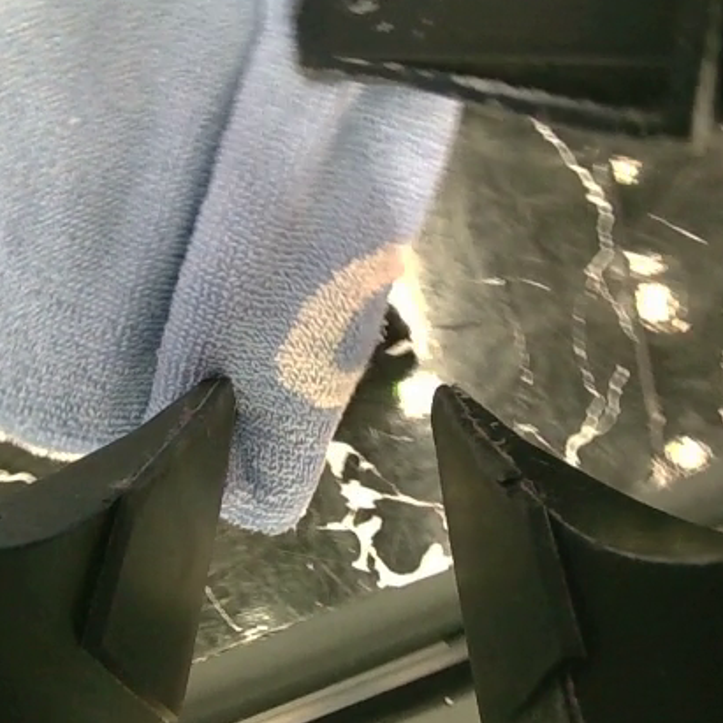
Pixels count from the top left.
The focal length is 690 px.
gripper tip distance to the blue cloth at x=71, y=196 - 6.8 centimetres.
